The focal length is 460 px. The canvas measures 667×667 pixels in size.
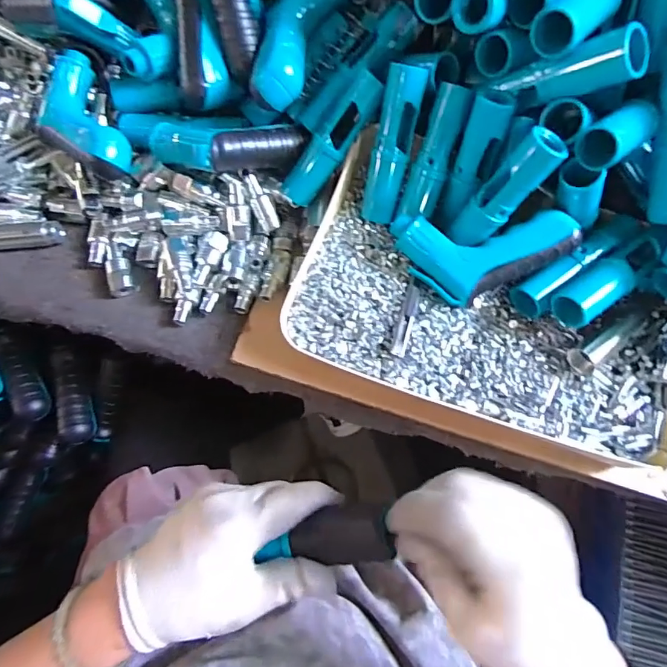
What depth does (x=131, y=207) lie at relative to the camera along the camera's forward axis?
0.428m

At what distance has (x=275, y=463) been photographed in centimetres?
92.3

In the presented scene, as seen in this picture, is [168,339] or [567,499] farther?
[567,499]

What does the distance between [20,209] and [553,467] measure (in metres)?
0.542

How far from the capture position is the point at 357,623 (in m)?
0.454

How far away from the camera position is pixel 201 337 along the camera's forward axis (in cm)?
41.4

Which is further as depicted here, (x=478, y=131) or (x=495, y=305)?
(x=495, y=305)

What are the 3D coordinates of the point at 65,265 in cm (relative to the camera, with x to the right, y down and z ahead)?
(-25.9, -6.6, 44.4)

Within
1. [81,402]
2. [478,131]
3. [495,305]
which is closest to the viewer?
[478,131]

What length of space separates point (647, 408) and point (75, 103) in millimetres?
566

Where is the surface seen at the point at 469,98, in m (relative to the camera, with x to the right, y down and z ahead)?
(0.101, -0.176, 0.344)

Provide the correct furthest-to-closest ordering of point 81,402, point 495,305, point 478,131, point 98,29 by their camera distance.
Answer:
1. point 81,402
2. point 98,29
3. point 495,305
4. point 478,131

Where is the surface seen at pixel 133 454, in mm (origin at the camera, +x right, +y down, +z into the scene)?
(-241, 145, 555)

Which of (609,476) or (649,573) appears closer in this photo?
(609,476)

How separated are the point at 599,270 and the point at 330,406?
0.242 metres

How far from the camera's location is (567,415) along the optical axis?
1.196 ft

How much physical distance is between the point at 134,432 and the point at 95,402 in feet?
0.195

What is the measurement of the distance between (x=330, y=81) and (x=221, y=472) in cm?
44.2

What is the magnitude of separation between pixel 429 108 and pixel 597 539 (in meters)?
0.502

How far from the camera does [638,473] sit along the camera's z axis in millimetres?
354

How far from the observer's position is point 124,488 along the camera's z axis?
49.8 centimetres

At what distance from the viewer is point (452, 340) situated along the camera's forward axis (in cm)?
37.2

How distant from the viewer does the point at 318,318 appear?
37.2 cm
